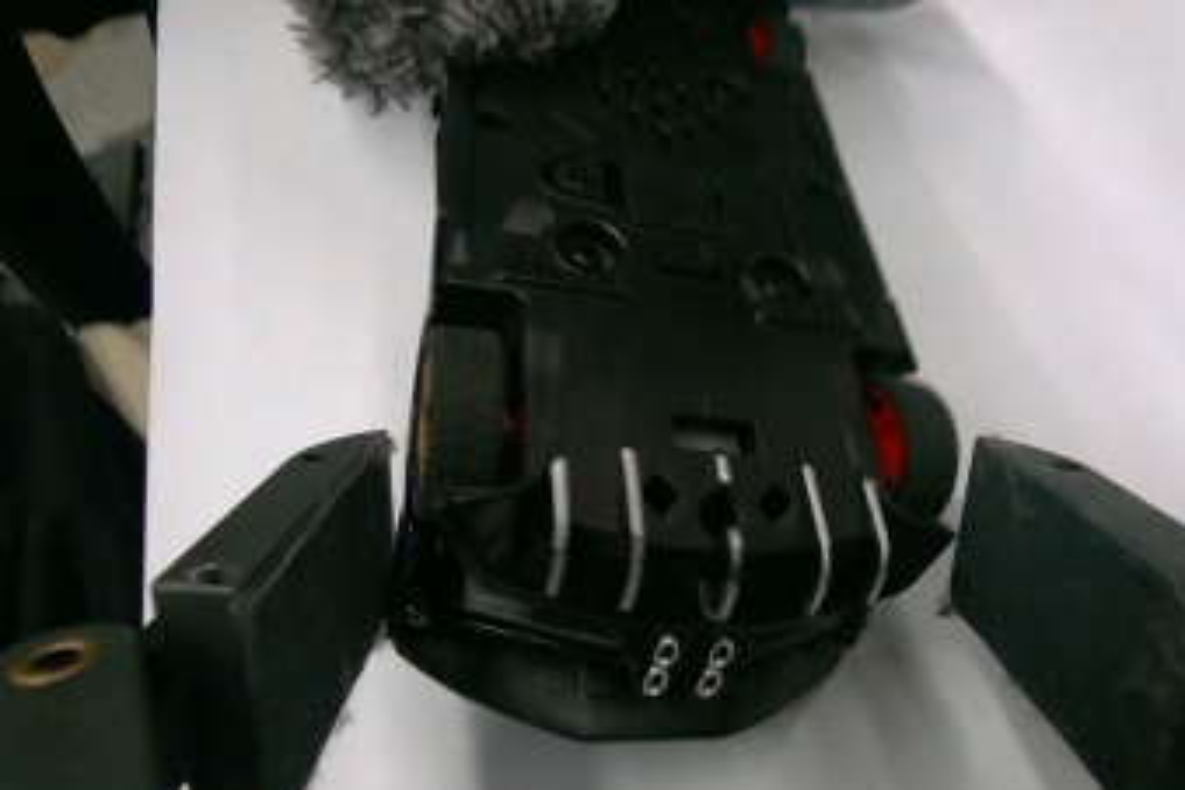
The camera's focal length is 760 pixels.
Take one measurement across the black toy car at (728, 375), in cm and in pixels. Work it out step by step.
Real size ≈ 5.8 cm
Endpoints: (425, 346), (933, 395)
Size in pixels = √((933 − 425)² + (395 − 346)²) = 510 px
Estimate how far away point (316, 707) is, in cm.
7.1
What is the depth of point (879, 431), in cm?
8.7
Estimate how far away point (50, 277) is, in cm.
40.4
